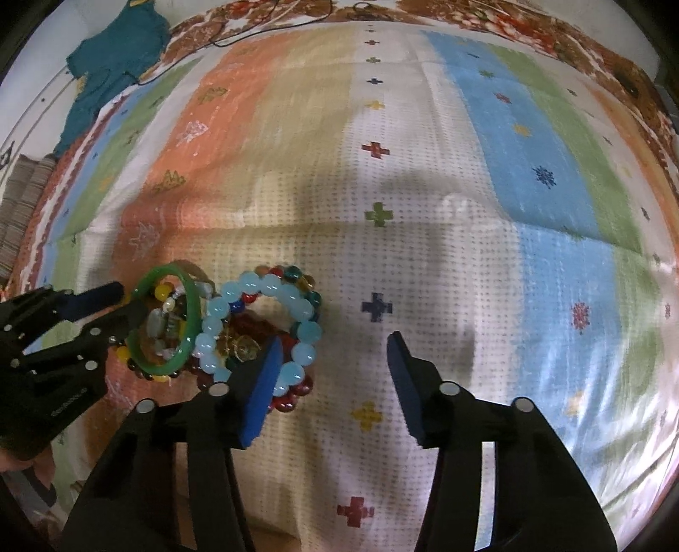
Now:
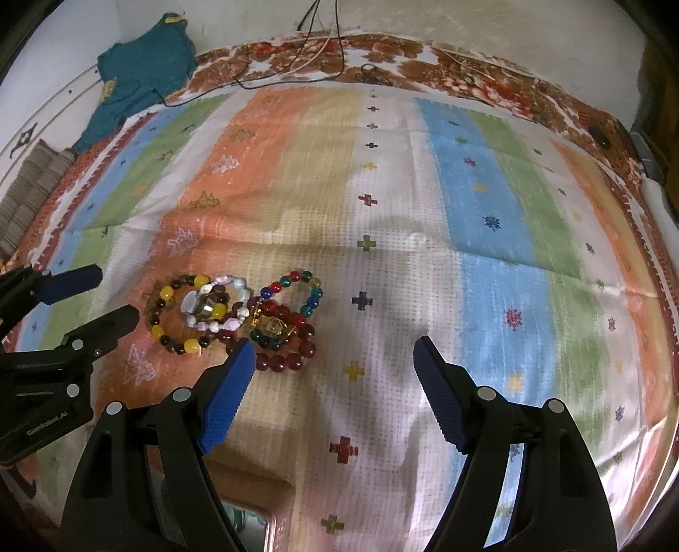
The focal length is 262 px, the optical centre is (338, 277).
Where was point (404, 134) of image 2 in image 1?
[415, 66]
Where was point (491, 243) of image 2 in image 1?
[549, 207]
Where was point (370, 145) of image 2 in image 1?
[373, 80]
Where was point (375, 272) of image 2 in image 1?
[395, 261]
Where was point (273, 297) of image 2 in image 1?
[249, 309]
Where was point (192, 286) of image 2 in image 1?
[154, 300]
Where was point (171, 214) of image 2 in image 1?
[130, 206]
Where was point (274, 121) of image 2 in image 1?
[250, 71]
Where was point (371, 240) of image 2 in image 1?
[385, 210]
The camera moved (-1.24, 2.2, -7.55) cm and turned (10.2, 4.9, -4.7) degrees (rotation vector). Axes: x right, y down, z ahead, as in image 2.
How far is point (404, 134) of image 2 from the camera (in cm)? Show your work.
Match in image 1: (415, 66)
Lens distortion: too large to triangulate
Depth ~ 33.0 cm
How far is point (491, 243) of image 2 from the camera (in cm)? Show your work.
Match in image 1: (549, 207)
Lens distortion: too large to triangulate
Depth ~ 23.4 cm
